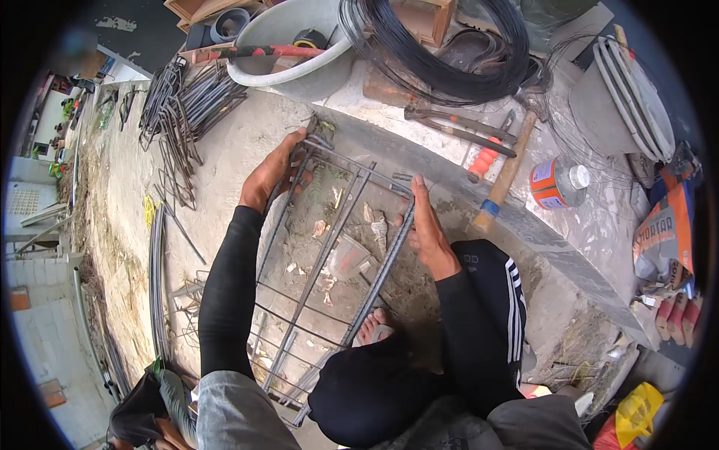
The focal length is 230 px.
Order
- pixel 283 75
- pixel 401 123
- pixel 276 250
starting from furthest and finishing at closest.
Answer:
pixel 276 250, pixel 401 123, pixel 283 75

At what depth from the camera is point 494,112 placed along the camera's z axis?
14.25 inches

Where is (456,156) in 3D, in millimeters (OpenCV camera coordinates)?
(187, -154, 385)

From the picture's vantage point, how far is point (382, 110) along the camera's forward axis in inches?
15.77

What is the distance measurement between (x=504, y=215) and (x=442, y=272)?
0.268 meters

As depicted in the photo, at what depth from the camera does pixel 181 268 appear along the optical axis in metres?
0.710

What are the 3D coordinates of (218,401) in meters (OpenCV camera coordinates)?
(-0.157, 0.185, 0.175)

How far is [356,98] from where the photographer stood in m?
0.406

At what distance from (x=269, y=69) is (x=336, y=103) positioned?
0.166 m

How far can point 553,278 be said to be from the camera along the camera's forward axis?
20.31 inches

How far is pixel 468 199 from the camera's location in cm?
52.1

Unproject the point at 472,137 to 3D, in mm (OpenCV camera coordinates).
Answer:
(201, -175, 339)

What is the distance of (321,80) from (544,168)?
0.440 meters

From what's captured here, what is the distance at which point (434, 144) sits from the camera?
39.0 cm

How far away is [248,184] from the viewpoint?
332mm

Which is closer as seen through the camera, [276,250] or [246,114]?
[246,114]

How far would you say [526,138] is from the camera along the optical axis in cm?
33.6

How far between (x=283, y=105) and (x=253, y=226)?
0.299m

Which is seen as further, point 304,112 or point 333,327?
point 333,327

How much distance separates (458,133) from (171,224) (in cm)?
96.4

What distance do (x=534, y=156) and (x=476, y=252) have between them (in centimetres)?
25.1

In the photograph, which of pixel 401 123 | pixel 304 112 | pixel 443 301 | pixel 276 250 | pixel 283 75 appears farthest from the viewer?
pixel 276 250

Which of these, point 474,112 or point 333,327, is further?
point 333,327
